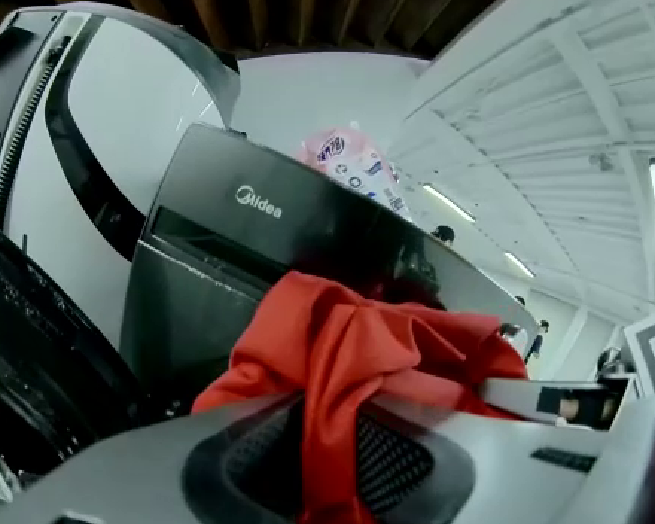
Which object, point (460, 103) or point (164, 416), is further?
point (460, 103)

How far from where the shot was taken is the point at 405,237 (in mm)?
214

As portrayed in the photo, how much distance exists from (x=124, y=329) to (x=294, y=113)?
1.694 metres

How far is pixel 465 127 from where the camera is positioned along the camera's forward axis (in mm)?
2124

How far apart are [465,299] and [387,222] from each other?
0.444ft

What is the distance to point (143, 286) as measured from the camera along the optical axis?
188mm

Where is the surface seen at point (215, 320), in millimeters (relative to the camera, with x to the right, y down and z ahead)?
(-110, 57, 201)

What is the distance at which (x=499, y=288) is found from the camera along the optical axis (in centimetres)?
25.2

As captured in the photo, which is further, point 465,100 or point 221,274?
point 465,100

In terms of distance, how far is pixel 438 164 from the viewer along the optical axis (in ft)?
10.473

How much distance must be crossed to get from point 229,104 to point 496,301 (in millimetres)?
702

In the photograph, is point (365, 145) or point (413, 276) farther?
point (365, 145)

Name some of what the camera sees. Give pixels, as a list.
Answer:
- red cloth (340, 399)

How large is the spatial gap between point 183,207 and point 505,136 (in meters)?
2.895

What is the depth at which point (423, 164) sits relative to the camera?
11.310 feet

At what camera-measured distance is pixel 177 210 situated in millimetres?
186

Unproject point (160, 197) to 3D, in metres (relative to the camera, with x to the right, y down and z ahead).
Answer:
(-0.159, -0.065, 0.182)

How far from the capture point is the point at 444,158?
116.58 inches
